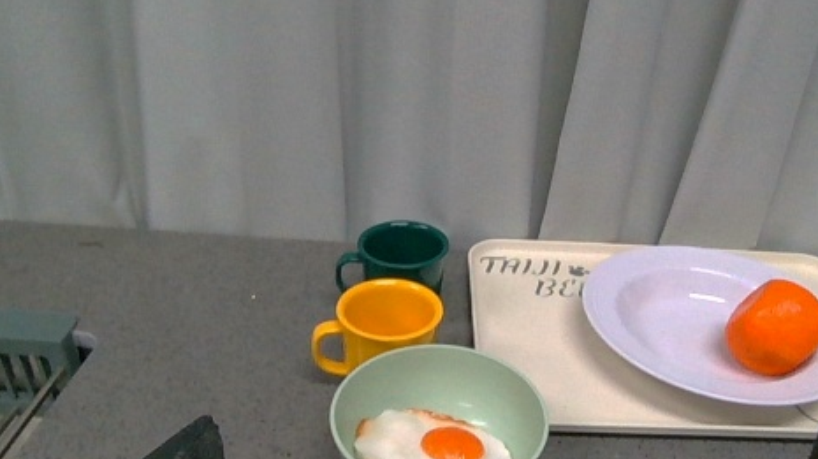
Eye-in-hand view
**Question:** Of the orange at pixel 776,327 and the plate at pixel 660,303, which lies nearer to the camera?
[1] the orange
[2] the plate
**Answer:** 1

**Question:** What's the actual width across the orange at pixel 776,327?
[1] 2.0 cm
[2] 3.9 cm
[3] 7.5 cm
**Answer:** 3

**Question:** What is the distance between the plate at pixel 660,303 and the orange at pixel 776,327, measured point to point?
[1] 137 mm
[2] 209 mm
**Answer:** 1

